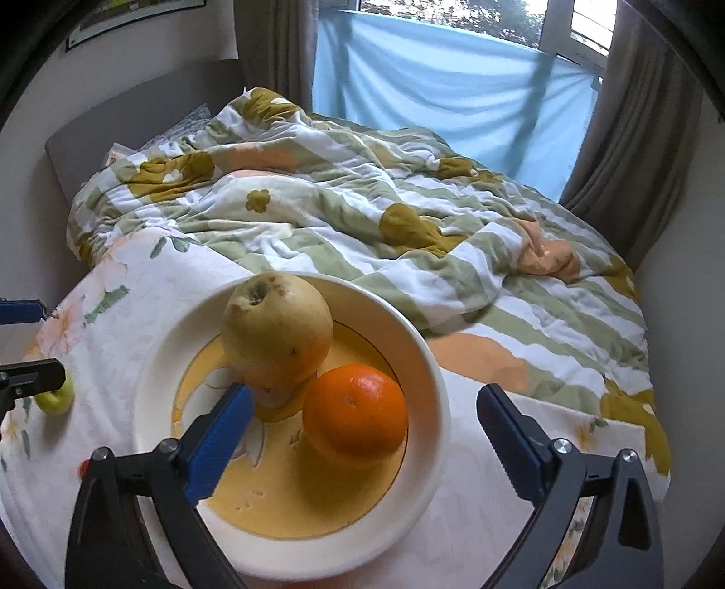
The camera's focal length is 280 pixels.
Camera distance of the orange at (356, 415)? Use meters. 0.128 meters.
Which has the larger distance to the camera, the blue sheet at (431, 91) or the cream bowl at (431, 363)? The blue sheet.
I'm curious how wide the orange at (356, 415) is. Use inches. 2.2 inches.
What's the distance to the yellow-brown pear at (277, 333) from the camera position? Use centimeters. 14.2 centimeters.
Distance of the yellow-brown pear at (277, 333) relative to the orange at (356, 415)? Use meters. 0.058 meters.
